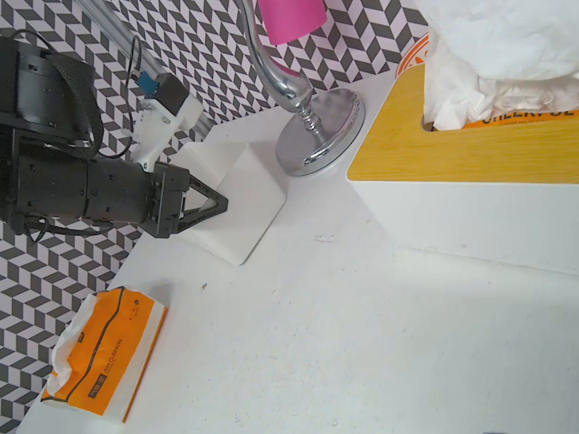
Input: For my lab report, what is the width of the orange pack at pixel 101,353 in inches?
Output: 4.3in
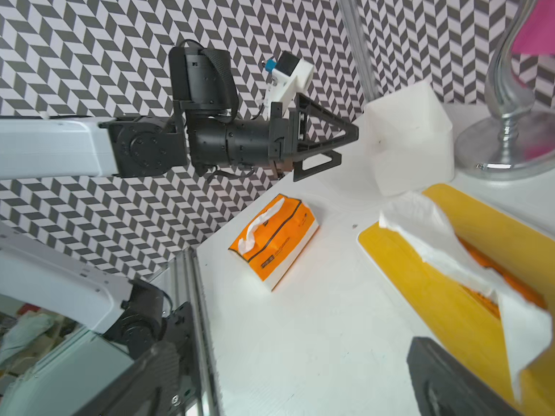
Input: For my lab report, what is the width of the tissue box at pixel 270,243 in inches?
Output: 4.0in
